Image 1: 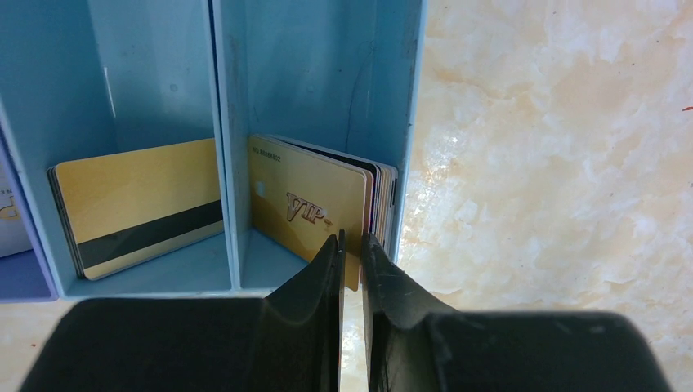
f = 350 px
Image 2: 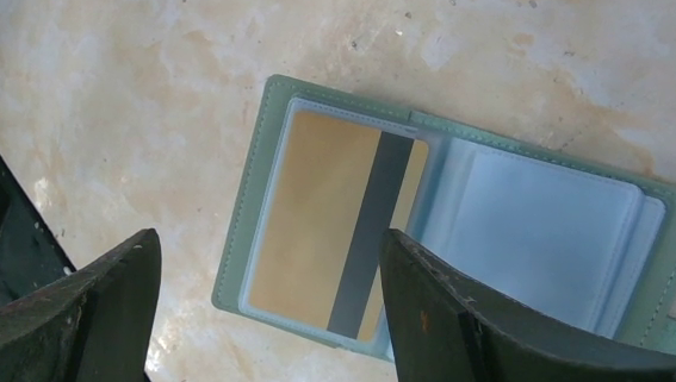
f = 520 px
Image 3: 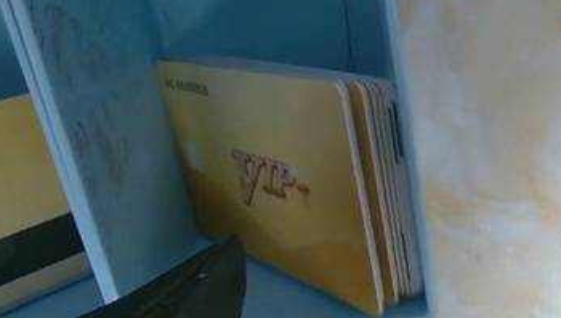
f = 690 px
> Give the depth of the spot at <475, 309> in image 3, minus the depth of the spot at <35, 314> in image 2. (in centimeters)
15.5 centimeters
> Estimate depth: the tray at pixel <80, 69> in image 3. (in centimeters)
Approximately 16.6 centimeters
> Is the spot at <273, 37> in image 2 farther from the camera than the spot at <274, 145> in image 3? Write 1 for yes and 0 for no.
1
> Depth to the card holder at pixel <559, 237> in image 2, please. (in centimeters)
Approximately 18.2 centimeters
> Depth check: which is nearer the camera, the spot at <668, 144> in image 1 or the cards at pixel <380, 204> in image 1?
The cards at pixel <380, 204> in image 1
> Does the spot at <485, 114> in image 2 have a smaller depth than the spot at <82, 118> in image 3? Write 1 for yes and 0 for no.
0
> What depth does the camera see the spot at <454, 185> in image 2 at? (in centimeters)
Approximately 19.9 centimeters
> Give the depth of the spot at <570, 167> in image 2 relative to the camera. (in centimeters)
Approximately 17.9 centimeters
